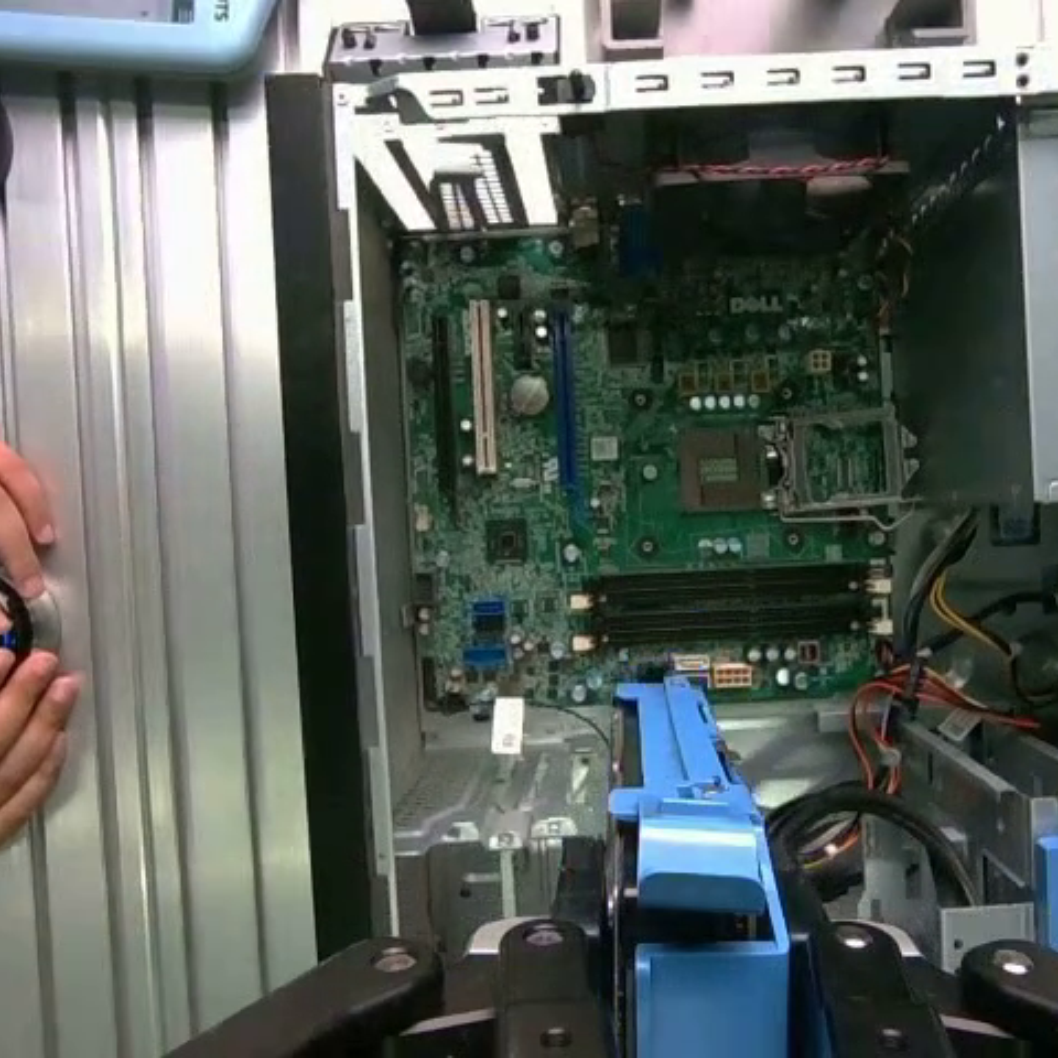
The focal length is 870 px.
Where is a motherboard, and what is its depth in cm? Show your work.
Position in the image: (660, 468)
Edge pixels: (413, 474), (904, 466)
Apparent size = √((904 − 413)² + (474 − 466)²) = 491 px
True size ≈ 24.5 cm
Distance = focal length × true size ÷ apparent size = 870 × 24.5 ÷ 491 = 43.4 cm
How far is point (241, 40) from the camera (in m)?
0.43
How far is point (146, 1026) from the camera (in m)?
0.47
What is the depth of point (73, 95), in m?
0.46
